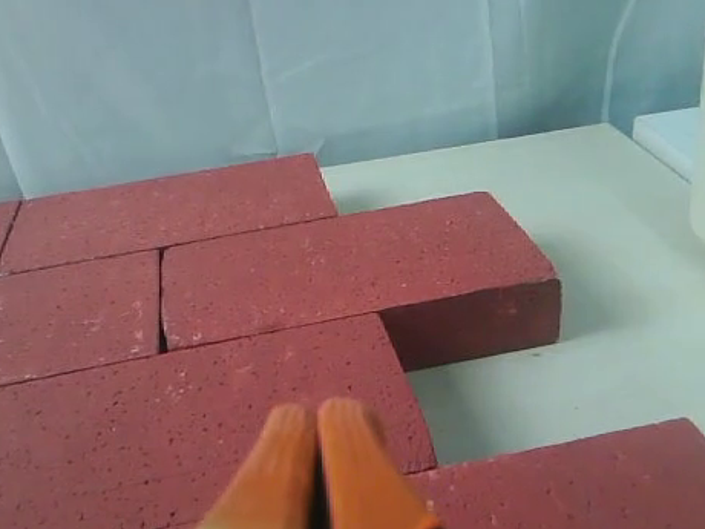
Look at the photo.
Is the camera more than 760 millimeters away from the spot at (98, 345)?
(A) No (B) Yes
(A) No
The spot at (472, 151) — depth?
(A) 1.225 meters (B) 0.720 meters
(B) 0.720 meters
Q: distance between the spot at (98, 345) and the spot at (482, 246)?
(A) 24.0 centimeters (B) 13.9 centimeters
(A) 24.0 centimeters
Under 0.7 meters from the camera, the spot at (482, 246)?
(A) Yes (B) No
(A) Yes
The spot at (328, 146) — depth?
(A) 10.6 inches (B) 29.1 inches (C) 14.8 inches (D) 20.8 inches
(B) 29.1 inches
